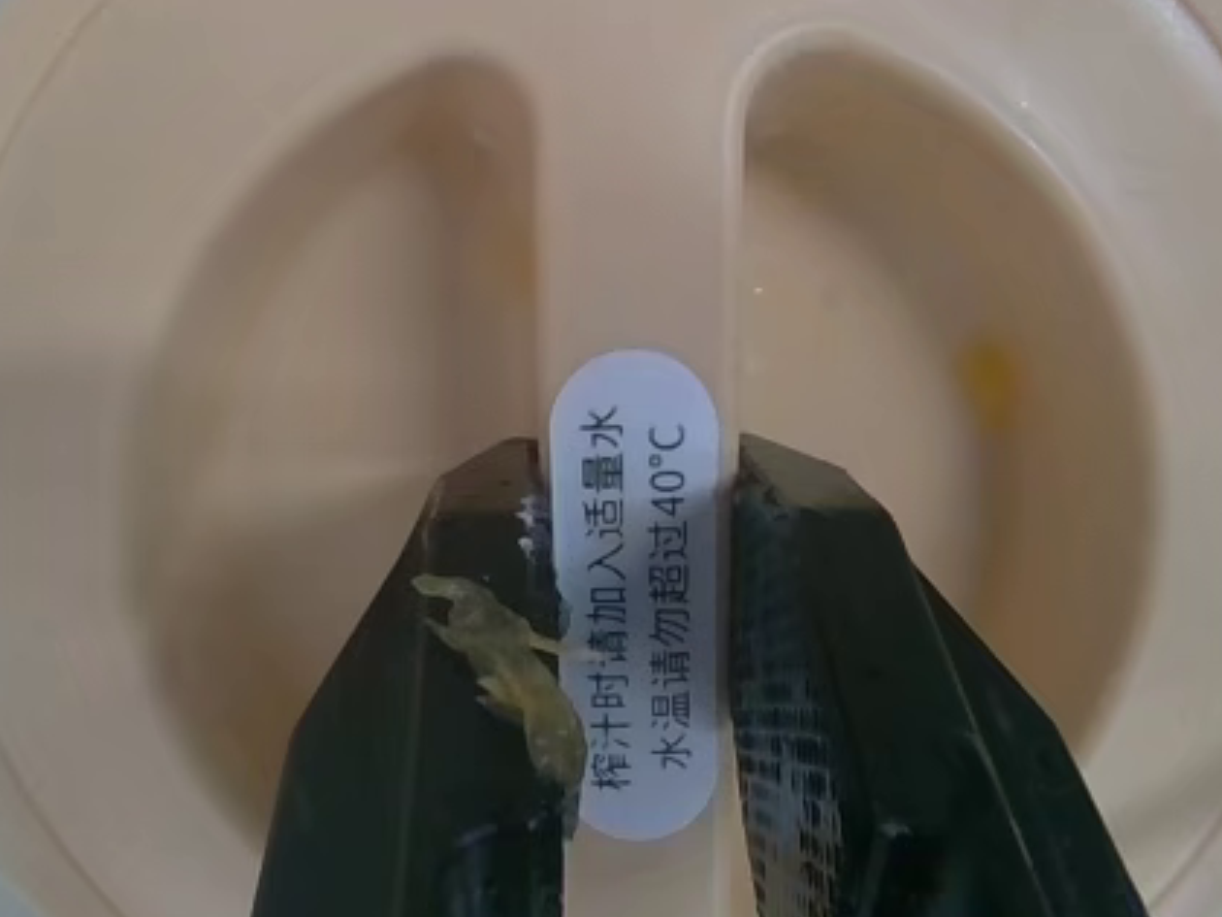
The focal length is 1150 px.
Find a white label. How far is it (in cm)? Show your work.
Position in the image: (629, 560)
Edge pixels: (635, 350), (635, 839)
Size in pixels = 839 - 350 = 489 px
Real size ≈ 4.0 cm
Distance from the camera = focal length * real size / size in pixels = 1150 * 4.0 / 489 = 9.4 cm
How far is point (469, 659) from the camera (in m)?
0.069
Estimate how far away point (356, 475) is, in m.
0.107
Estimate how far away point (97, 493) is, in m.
0.094
